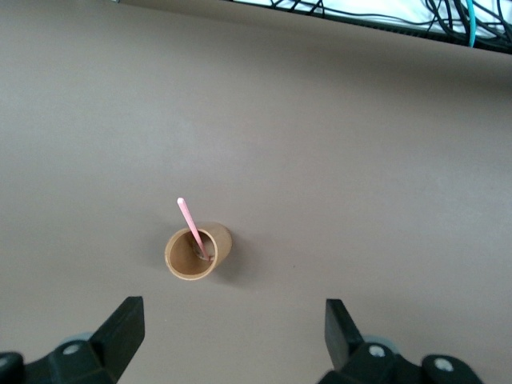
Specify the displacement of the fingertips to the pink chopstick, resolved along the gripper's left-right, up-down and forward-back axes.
84 mm left, then 18 mm up, then 237 mm forward.

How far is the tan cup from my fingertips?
Approx. 363 mm.

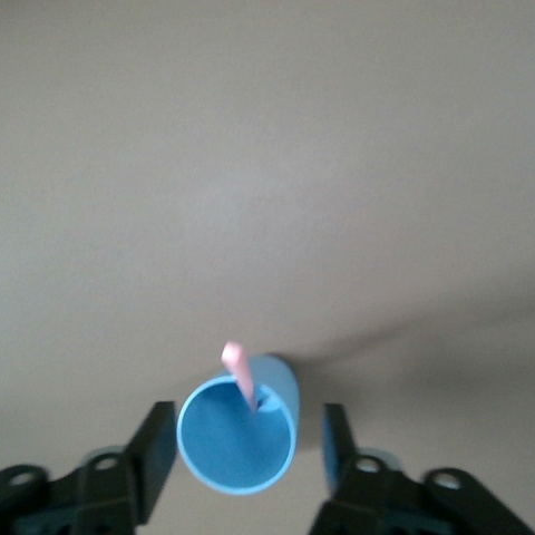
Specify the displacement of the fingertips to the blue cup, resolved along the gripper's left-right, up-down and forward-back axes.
20 mm left, then 89 mm down, then 142 mm forward.

